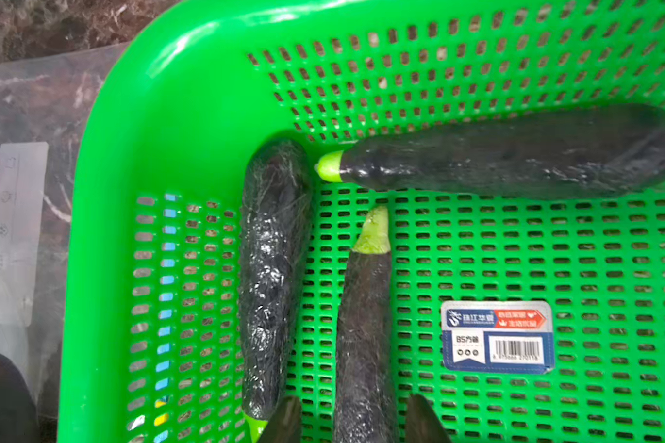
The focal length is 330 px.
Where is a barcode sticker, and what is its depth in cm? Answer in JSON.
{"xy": [510, 350], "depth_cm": 17.3}
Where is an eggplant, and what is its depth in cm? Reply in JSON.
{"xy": [601, 152], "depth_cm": 13.8}
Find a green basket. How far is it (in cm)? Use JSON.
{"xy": [491, 23], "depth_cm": 11.6}
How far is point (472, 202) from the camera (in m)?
0.18
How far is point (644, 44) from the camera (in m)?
0.12
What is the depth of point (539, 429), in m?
0.17
